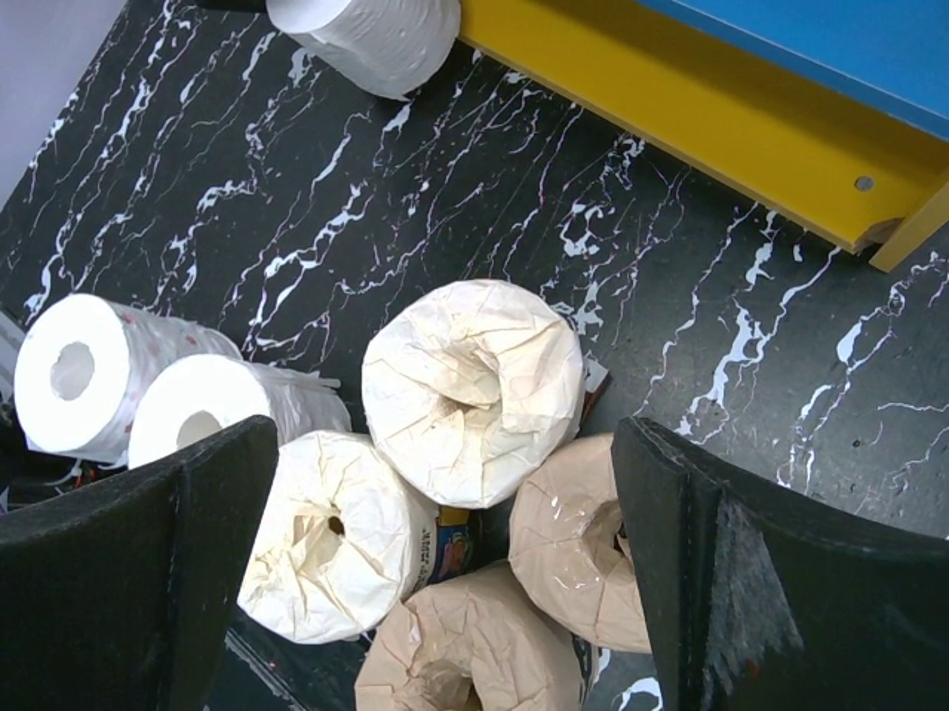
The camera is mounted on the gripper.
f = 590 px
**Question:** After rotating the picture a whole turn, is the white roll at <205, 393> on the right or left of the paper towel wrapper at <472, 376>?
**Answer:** left

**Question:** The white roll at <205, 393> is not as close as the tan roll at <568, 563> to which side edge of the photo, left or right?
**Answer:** right

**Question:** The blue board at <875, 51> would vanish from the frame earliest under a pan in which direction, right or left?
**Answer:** left

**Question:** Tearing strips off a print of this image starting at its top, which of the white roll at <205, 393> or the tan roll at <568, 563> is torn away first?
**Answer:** the white roll

